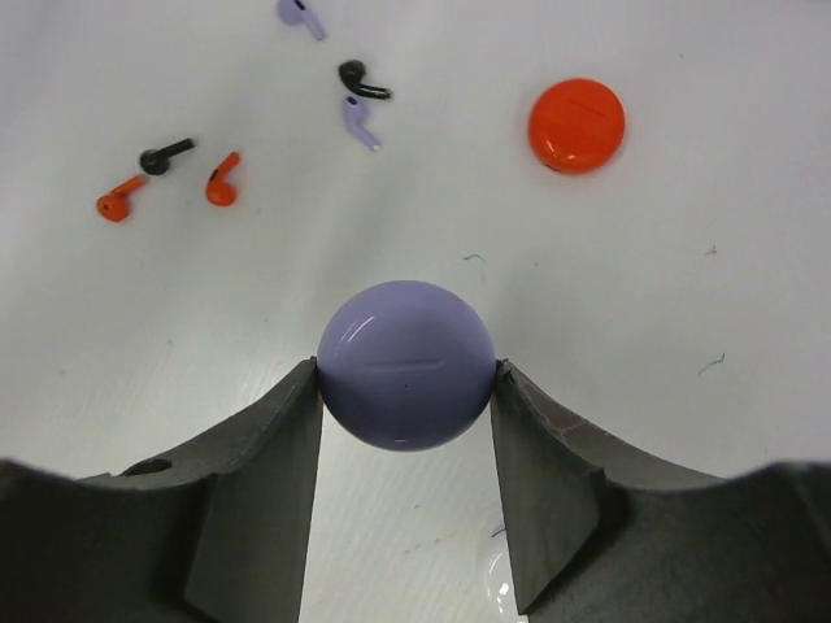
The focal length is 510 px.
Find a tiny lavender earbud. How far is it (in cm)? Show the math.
Position in the image: (353, 109)
Edge pixels: (349, 97), (367, 146)
Size in the image = √((367 - 349)² + (146 - 97)²) = 52 px
Physical size ≈ 2.9 cm
Depth = focal length · physical size / size in the image = 510 · 2.9 / 52 = 28.4 cm
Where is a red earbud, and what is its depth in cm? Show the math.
Position in the image: (221, 194)
Edge pixels: (220, 205), (223, 160)
Size in the image = √((223 - 220)² + (205 - 160)²) = 45 px
Physical size ≈ 2.6 cm
Depth = focal length · physical size / size in the image = 510 · 2.6 / 45 = 29.5 cm
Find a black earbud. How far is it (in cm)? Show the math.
Position in the image: (353, 70)
Edge pixels: (344, 64), (378, 99)
Size in the image = √((378 - 344)² + (99 - 64)²) = 49 px
Physical size ≈ 2.8 cm
Depth = focal length · physical size / size in the image = 510 · 2.8 / 49 = 29.1 cm
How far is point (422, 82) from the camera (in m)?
0.284
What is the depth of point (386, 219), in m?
0.281
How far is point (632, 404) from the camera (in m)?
0.262
